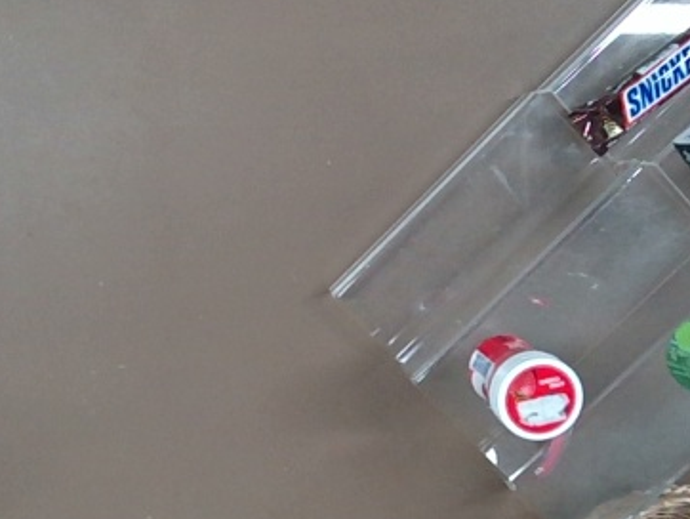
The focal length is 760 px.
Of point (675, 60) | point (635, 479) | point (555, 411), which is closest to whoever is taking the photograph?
point (555, 411)

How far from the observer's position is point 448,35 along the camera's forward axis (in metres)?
0.604

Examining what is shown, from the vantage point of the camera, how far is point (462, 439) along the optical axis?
2.107 feet

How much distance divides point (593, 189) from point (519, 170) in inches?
2.36

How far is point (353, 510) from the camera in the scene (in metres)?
0.640

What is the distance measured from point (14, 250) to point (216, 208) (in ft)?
0.562

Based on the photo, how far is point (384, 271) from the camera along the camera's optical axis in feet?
2.029

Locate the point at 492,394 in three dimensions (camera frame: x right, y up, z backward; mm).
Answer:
(84, -77, -439)

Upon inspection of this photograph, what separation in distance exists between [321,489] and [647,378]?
0.903 feet

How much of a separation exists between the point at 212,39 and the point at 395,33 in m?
0.143

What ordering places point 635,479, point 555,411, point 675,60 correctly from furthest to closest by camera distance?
point 635,479 → point 675,60 → point 555,411

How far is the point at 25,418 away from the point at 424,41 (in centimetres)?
45.0

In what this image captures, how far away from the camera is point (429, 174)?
61.3 cm

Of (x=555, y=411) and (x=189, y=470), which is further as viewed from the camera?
(x=189, y=470)

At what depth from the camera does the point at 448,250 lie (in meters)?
0.620

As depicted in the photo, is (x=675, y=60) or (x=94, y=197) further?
(x=94, y=197)

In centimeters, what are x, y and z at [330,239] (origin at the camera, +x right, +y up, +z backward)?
(-1.2, 1.6, -61.6)

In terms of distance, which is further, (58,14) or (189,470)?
(189,470)

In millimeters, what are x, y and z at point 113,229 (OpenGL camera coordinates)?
(-189, 24, -606)

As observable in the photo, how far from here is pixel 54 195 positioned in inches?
23.61

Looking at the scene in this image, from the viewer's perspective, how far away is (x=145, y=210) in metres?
0.605

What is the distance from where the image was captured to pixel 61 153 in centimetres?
59.7

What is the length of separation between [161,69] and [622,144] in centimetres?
35.8
